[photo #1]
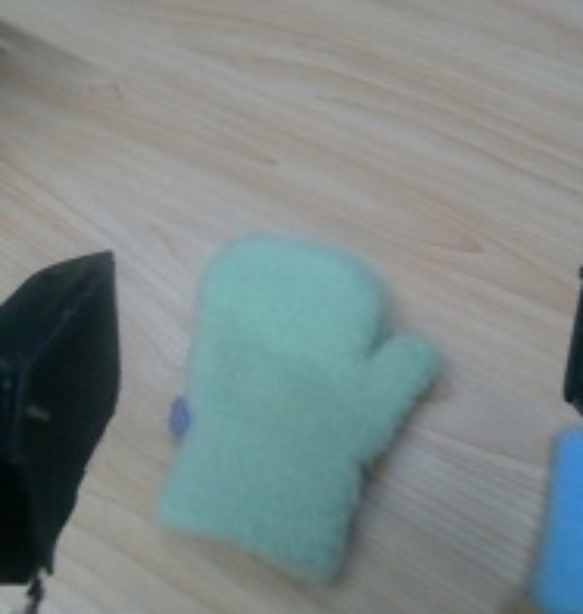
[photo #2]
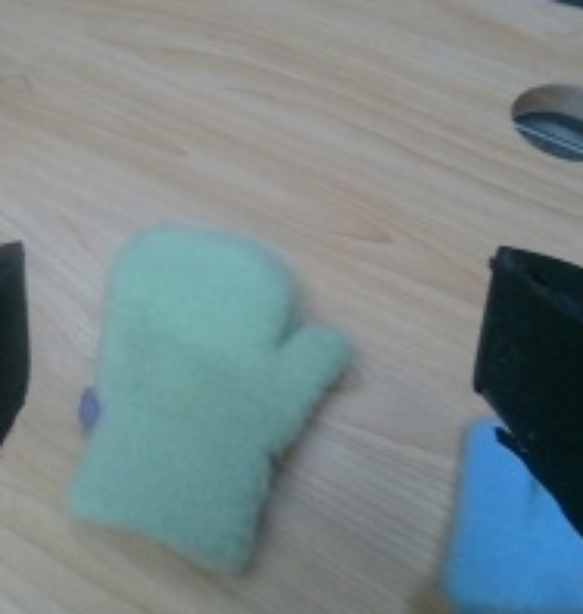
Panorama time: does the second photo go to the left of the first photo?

no

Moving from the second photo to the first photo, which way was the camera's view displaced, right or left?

left

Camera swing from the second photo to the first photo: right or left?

left

